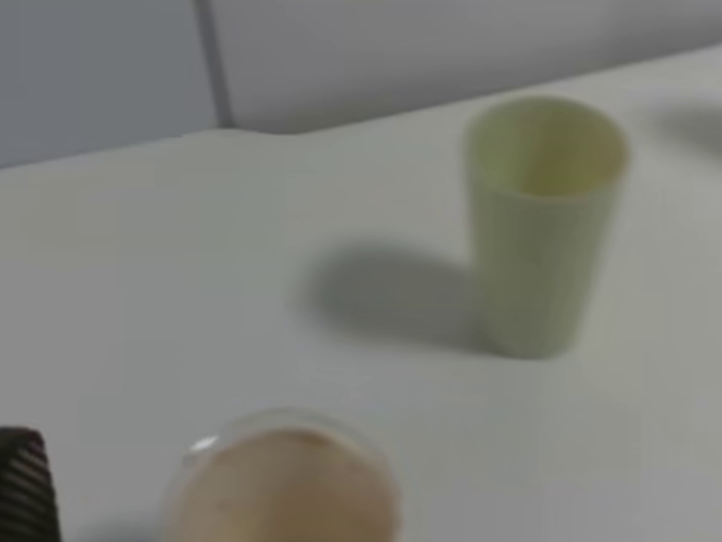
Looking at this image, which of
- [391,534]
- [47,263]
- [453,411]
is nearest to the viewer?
[391,534]

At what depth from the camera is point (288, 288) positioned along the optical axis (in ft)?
1.608

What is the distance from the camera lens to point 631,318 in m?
0.461

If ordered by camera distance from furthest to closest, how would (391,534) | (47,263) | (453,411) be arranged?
1. (47,263)
2. (453,411)
3. (391,534)

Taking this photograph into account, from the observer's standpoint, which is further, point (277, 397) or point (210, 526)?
point (277, 397)

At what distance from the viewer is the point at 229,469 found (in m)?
0.302

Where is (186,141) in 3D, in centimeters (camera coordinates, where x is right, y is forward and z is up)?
(-10.5, 58.9, 7.8)

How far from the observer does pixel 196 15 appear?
53.9cm

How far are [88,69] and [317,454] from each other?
0.327m

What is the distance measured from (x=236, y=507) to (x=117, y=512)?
0.113 m

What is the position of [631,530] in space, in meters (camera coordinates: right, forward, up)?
(0.105, 0.379, -0.101)

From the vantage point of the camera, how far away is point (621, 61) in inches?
25.33

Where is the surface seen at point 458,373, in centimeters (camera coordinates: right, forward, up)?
(4.4, 44.2, -4.7)

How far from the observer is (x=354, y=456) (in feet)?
0.995

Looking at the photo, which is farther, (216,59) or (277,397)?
(216,59)

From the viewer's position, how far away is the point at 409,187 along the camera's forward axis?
54.5cm

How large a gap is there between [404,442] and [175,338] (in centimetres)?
12.7

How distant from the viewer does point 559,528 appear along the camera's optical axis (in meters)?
0.381

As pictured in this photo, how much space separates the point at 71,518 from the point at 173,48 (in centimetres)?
27.3

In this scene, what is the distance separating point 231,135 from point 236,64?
0.145ft

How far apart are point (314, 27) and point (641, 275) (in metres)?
0.234

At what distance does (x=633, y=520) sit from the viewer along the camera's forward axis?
15.02 inches
